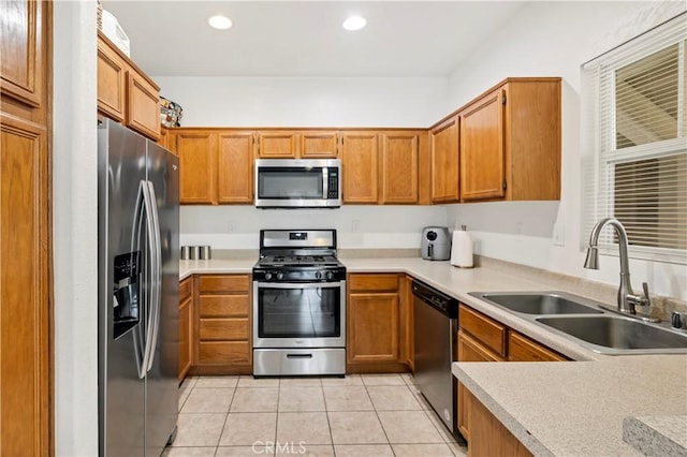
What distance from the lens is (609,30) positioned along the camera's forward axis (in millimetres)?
1949

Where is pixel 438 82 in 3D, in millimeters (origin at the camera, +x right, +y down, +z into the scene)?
(960, -1480, 3967)

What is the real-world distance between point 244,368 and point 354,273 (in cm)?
122

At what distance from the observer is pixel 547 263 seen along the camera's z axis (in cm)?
241

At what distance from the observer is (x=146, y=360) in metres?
1.79

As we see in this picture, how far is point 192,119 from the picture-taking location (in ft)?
12.6

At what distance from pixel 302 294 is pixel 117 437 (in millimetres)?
1783

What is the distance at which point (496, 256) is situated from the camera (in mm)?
3037

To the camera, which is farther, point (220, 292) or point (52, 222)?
point (220, 292)

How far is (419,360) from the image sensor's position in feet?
9.55

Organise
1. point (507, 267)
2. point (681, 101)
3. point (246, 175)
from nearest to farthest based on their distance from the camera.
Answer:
point (681, 101)
point (507, 267)
point (246, 175)

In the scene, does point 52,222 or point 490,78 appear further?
point 490,78

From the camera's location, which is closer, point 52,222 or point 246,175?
point 52,222

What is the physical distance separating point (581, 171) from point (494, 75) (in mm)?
1213

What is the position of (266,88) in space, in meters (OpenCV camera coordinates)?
(-0.76, -1.38, 3.87)

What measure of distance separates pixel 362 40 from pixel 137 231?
2273 millimetres

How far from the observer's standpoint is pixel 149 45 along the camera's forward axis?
10.3 feet

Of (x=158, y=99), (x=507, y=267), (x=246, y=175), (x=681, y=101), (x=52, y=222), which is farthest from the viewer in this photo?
(x=246, y=175)

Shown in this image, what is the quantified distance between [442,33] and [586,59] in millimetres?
1186

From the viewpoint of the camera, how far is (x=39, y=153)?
1.16m

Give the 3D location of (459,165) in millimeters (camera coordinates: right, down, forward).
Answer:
(869, -469, 2930)

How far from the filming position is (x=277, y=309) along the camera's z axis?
322 cm

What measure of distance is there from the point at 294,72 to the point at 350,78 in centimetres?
56
